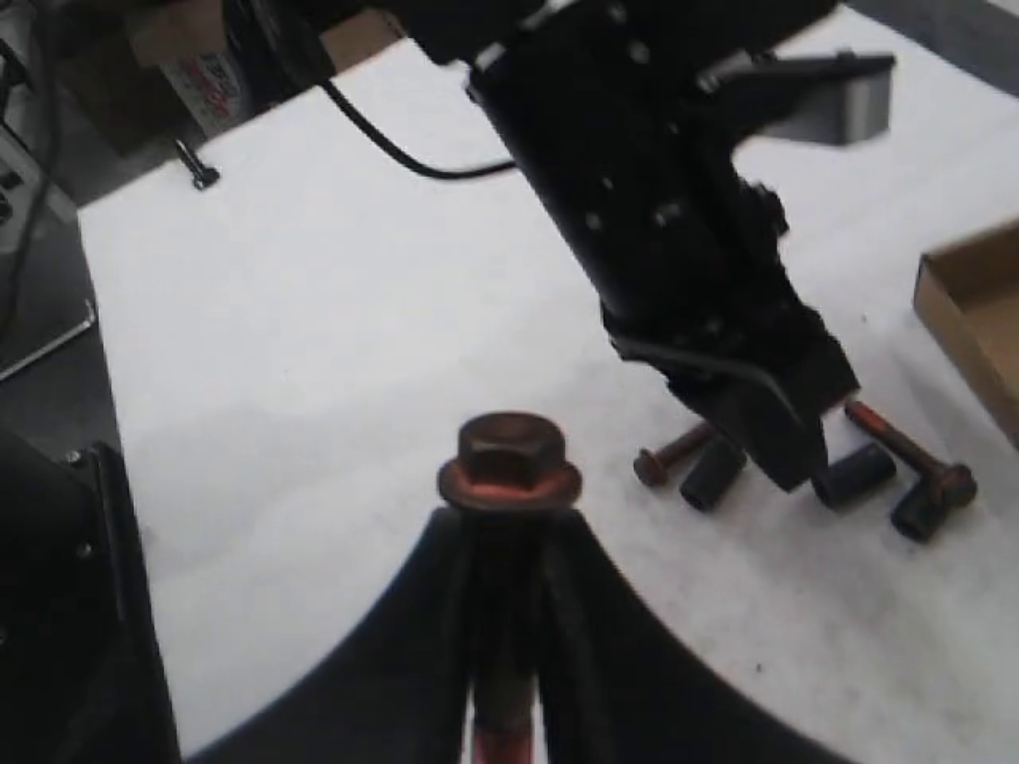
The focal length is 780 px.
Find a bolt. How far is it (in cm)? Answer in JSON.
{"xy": [653, 465], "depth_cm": 38.9}
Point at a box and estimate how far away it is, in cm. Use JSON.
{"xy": [967, 282], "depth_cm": 40.3}
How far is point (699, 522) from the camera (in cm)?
38.1
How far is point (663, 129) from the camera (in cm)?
24.9
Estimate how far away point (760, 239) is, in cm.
26.2
